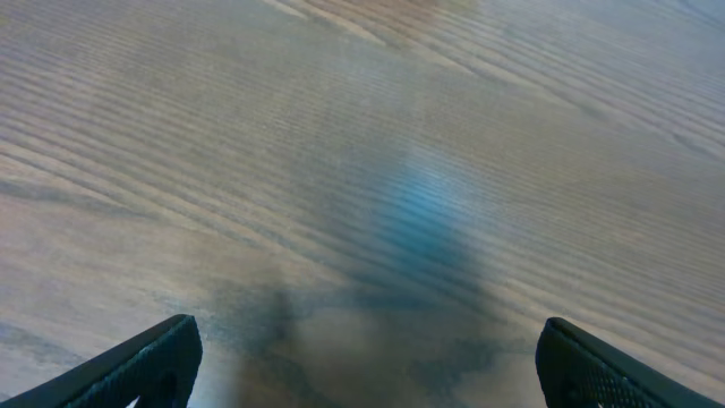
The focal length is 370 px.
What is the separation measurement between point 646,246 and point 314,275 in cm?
21.0

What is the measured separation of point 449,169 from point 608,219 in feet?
0.36

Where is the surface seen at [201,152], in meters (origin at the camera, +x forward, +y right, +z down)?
(0.206, -0.092, -0.029)

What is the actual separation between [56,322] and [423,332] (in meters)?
0.16

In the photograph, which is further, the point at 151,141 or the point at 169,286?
the point at 151,141

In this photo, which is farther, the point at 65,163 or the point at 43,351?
the point at 65,163

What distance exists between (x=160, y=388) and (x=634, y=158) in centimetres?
31.7

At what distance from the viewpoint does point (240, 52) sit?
0.25 m

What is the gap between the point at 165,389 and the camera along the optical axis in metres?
0.08

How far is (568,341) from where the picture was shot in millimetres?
81

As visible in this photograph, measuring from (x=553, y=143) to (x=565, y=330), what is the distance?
0.21 m

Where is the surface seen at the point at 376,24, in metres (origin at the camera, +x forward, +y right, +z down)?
(0.287, 0.009, -0.141)

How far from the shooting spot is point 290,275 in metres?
0.18

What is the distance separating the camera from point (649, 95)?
309 millimetres

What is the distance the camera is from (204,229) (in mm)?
186

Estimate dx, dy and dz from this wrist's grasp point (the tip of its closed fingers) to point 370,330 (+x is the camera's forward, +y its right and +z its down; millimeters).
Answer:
(83, 4, 27)

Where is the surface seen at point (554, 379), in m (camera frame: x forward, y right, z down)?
(0.087, 0.045, 0.041)

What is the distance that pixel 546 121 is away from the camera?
0.27 meters

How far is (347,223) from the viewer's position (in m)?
0.20

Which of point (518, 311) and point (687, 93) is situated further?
point (687, 93)

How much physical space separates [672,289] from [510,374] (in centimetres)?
12.6

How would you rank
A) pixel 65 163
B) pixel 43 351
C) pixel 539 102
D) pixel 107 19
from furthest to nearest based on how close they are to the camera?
pixel 539 102 > pixel 107 19 > pixel 65 163 > pixel 43 351

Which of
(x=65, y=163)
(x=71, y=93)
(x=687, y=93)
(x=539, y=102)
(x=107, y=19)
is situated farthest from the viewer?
(x=687, y=93)

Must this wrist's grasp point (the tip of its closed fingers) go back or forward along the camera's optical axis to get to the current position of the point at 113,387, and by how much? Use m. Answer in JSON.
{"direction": "back", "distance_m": 0.028}

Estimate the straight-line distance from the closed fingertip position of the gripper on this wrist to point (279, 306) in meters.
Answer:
0.09

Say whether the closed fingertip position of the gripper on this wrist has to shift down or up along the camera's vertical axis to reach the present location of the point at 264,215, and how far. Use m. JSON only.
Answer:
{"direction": "up", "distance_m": 0.028}

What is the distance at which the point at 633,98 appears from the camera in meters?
0.30
